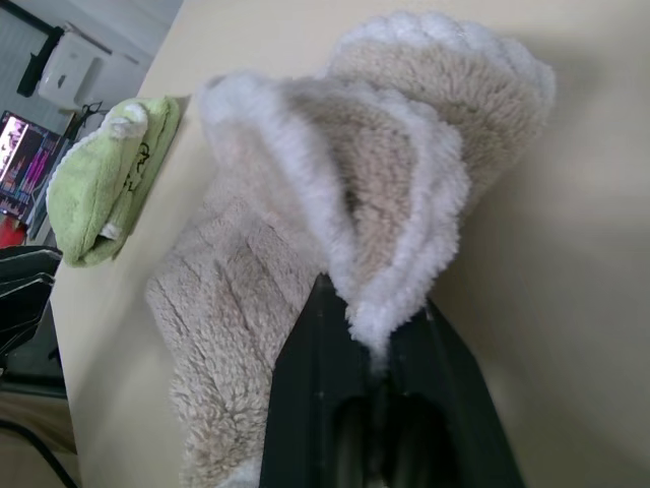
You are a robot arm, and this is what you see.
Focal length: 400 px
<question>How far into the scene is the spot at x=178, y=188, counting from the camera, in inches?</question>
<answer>~11.8 in</answer>
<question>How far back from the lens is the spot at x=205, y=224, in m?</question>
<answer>~0.127 m</answer>
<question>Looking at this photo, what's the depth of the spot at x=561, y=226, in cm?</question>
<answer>~8.8 cm</answer>
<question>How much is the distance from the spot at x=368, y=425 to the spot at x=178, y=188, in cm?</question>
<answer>~27.3 cm</answer>
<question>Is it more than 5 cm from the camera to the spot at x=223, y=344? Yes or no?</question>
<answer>yes</answer>
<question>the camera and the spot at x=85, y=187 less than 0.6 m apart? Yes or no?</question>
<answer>yes</answer>
